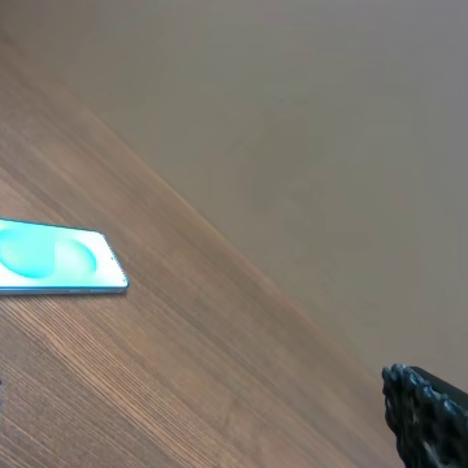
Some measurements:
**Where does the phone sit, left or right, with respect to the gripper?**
left

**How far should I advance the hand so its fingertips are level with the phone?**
20 centimetres

